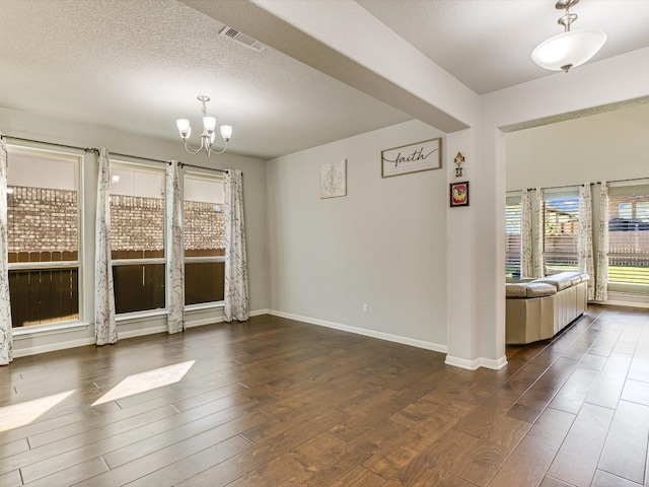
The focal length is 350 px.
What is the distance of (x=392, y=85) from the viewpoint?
2.53 m

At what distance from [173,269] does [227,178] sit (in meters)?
1.70

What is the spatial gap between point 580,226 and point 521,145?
2.13 meters

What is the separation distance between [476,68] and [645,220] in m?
6.19

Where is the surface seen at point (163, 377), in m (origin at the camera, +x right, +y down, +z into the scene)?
(-1.54, 1.29, 3.36)

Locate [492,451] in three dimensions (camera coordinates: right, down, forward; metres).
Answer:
(1.01, 1.25, 2.11)

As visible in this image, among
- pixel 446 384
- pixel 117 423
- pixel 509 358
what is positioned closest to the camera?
pixel 117 423

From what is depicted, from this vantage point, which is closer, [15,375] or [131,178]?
[15,375]

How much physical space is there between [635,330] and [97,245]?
736cm

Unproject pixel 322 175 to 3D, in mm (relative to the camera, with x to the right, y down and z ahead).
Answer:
(-24, -1060, 5434)

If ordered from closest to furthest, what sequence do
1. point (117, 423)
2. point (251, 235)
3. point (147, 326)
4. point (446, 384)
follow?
point (117, 423) → point (446, 384) → point (147, 326) → point (251, 235)

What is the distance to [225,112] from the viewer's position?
3959mm

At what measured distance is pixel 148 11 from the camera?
2256 mm

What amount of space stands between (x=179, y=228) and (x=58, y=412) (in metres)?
2.96

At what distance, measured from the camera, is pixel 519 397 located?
9.39 ft

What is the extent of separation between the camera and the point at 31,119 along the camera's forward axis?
13.5 feet

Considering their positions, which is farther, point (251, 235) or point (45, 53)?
point (251, 235)

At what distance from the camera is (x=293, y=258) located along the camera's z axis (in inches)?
235

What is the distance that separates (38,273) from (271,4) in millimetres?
4508

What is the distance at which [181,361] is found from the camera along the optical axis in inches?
151

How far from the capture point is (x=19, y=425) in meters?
2.50

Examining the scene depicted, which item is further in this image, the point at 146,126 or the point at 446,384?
the point at 146,126

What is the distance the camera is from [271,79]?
3.18m
